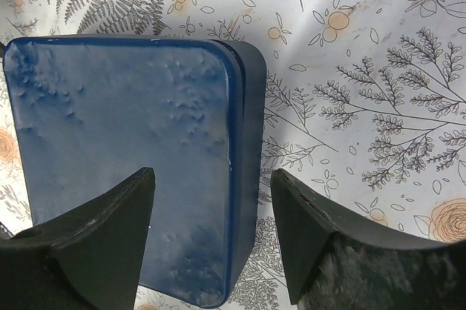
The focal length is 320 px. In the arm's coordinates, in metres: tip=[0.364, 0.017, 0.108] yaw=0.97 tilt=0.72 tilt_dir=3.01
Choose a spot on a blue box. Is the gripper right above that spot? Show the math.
Blue box: at (130, 102)
Where the gripper would land: (240, 150)
Gap right in the picture ≈ -0.070 m
Gap up in the picture ≈ 0.026 m
Picture right, in the arm's axes = (cos(yaw), sin(yaw)) = (cos(0.97), sin(0.97)) = (0.565, 0.825)
Picture up, in the arm's axes = (-sin(yaw), cos(yaw)) = (-0.825, 0.565)
Move = gap right × picture right + gap up × picture up = -0.070 × (0.565, 0.825) + 0.026 × (-0.825, 0.565) = (-0.061, -0.043) m
Goal = tip + move = (0.364, 0.017) + (-0.061, -0.043) = (0.303, -0.026) m
Distance to move = √((-0.061)² + (-0.043)²) = 0.075 m
Lined up (within 0.02 m)? 0.075 ≥ 0.02, so no
